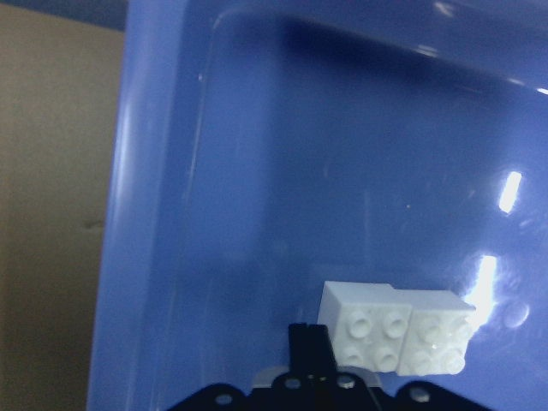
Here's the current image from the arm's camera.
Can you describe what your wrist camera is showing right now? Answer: You are looking down into a glossy blue plastic tray that holds two white toy bricks side by side. Your dark gripper reaches in from the bottom edge, close to the bricks. A plain brownish surface is visible to the left of the tray.
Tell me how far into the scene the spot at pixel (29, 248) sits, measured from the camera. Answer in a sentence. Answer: The z-distance from the camera to the spot at pixel (29, 248) is 13.9 cm.
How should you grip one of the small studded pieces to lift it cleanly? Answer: Close your jaws squarely on two opposite flat sides and lift straight up.
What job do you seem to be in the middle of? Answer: You seem to be picking up or placing toy bricks in a tray.
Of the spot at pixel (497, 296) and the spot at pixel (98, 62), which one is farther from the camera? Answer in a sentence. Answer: Depth comparison of the spot at pixel (98, 62) and the spot at pixel (497, 296): the farther is the spot at pixel (497, 296).
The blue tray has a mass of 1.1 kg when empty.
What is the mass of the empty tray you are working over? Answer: 1.1 kg
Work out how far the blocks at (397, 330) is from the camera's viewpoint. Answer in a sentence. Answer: Measured from the camera, the blocks at (397, 330) is 16.2 cm away.
